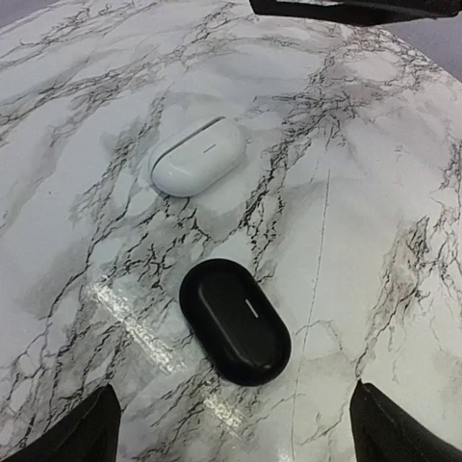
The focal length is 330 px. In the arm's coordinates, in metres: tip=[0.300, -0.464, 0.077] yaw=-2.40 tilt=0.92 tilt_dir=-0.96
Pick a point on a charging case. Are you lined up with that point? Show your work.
Charging case: at (238, 326)
Where the gripper would land if it went straight down: (216, 402)
Error right in the image: about 0.008 m
Error up in the image: about 0.034 m
Image right, in the arm's axes = (cos(yaw), sin(yaw)) = (cos(-2.40), sin(-2.40)) = (-0.737, -0.675)
Image up, in the arm's axes = (-sin(yaw), cos(yaw)) = (0.675, -0.737)
Move = error right * image right + error up * image up = 0.008 * (-0.737, -0.675) + 0.034 * (0.675, -0.737) = (0.017, -0.030) m
Goal = tip + move = (0.300, -0.464) + (0.017, -0.030) = (0.317, -0.494) m
Distance to move = sqrt(0.017^2 + (-0.030)^2) = 0.034 m
Lined up (within 0.02 m)? 0.034 >= 0.02, so no
